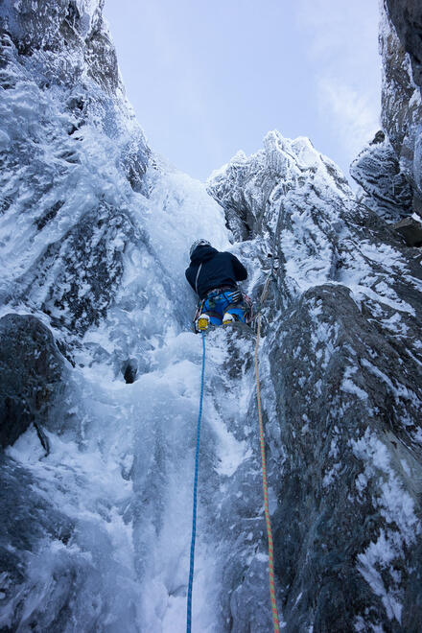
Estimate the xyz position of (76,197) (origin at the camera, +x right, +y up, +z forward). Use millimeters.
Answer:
(-1661, 1472, 4016)

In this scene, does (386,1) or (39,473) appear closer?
(39,473)

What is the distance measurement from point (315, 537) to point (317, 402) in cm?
74

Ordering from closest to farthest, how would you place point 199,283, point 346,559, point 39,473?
1. point 346,559
2. point 39,473
3. point 199,283

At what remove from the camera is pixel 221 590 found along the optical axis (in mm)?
1827

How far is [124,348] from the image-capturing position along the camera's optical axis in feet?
11.4

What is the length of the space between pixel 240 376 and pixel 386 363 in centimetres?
157

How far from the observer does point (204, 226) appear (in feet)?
26.2

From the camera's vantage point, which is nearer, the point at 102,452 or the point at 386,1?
the point at 102,452

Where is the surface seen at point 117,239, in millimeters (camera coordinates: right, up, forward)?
(-1246, 1028, 4340)

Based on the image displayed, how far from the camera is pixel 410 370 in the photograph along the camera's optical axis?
2102 millimetres

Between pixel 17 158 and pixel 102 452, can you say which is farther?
pixel 17 158

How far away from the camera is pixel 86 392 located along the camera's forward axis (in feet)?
9.02

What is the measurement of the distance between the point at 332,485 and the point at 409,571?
467mm

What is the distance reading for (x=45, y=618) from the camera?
151 centimetres

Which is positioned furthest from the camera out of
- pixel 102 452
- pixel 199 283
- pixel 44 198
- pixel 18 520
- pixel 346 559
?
pixel 199 283

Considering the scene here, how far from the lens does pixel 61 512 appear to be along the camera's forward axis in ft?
6.33

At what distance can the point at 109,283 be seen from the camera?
393 cm

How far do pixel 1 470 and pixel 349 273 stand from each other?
10.7 ft

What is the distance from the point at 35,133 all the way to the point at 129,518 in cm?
459

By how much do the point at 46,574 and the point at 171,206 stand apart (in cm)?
712

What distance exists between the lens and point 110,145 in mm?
5449

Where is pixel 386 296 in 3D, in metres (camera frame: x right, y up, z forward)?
(1.49, 0.17, 2.78)
